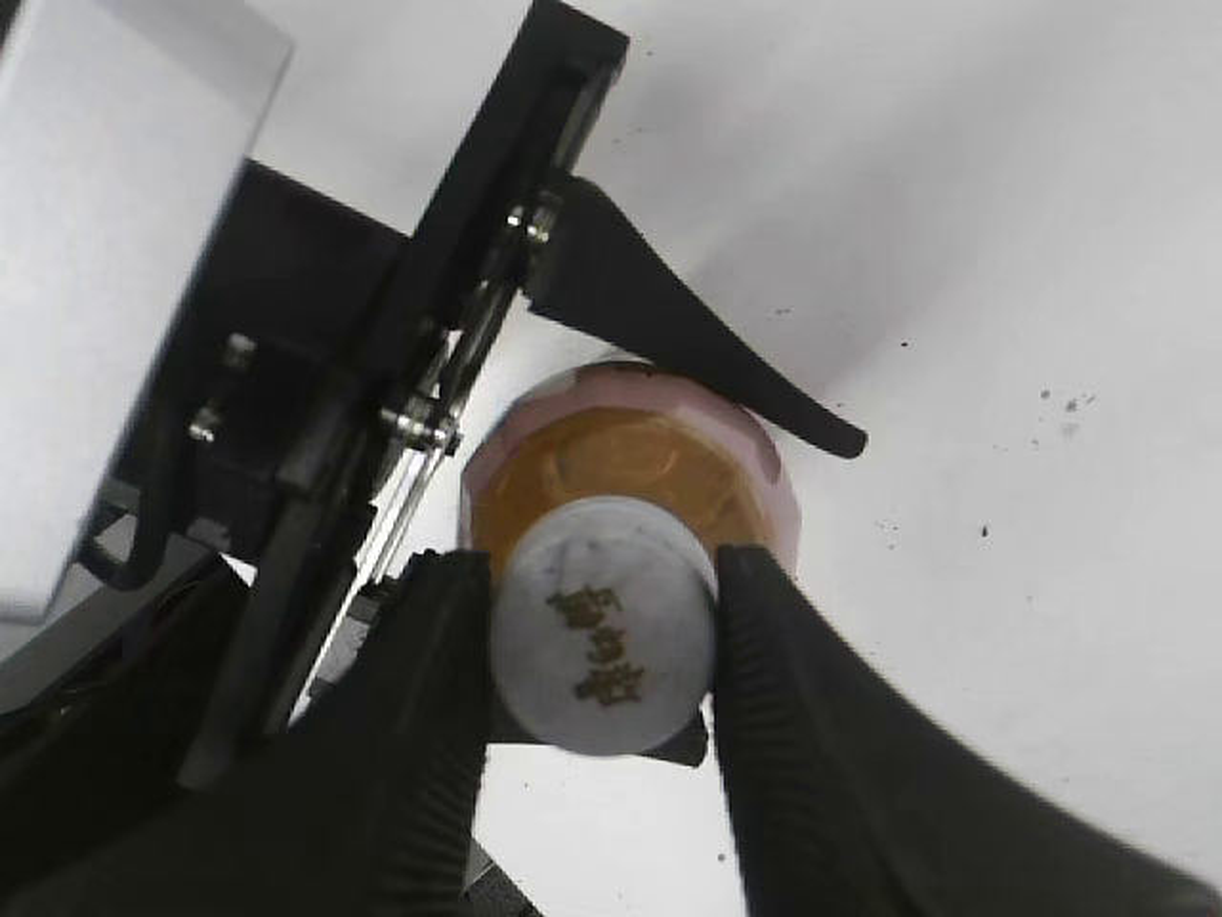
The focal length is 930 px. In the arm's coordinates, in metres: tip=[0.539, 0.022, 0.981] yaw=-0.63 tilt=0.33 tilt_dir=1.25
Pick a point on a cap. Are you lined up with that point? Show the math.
Cap: pixel (606, 627)
Where the gripper would land: (606, 619)
Error right in the picture ≈ 0.000 m
Error up in the picture ≈ 0.003 m
Picture right, in the arm's axes = (cos(yaw), sin(yaw)) = (cos(-0.63), sin(-0.63)) = (0.808, -0.589)
Picture up, in the arm's axes = (-sin(yaw), cos(yaw)) = (0.589, 0.808)
Move = error right · picture right + error up · picture up = 0.000 · (0.808, -0.589) + 0.003 · (0.589, 0.808) = (0.002, 0.002) m
Goal = tip + move = (0.539, 0.022) + (0.002, 0.002) = (0.541, 0.024) m
Length of the move = √(0.002² + 0.002²) = 0.003 m
Lined up (within 0.02 m)? 0.003 < 0.02, so yes
